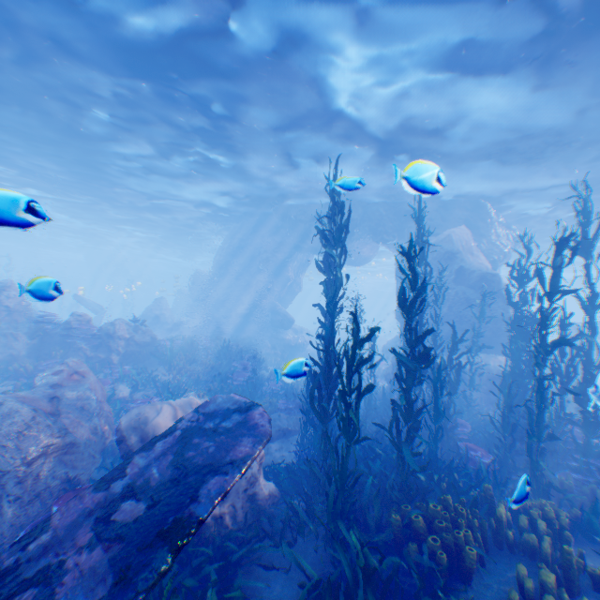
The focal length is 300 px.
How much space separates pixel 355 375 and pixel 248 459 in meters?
8.80

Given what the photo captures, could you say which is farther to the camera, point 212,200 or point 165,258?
point 165,258

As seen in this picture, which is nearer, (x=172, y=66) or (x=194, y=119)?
(x=172, y=66)

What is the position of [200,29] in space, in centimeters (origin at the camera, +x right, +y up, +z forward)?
(-306, 829, 920)

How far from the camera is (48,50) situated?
10.5 m

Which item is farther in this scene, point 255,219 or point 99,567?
point 255,219

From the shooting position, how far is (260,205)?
23.7 meters

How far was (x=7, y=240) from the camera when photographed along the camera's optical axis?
51438 mm

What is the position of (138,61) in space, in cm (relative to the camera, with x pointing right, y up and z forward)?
(-573, 846, 1063)

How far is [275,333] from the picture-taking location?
85.0 ft

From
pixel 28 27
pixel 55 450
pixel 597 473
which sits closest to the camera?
pixel 55 450

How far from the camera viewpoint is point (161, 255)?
171 feet

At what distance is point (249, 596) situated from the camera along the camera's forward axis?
4480 mm

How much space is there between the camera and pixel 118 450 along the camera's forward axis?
362 inches

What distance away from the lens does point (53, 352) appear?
44.0 feet

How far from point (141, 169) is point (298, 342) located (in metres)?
17.3

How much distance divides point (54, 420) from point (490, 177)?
67.8 ft

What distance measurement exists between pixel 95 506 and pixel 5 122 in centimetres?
2049

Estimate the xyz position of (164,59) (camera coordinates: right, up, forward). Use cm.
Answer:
(-472, 837, 1045)

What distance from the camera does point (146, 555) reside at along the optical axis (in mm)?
3109

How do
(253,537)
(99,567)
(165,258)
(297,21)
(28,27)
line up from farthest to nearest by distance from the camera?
(165,258)
(28,27)
(297,21)
(253,537)
(99,567)

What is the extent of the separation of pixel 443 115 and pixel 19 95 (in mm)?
18054

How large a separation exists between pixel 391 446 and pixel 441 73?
11838 mm
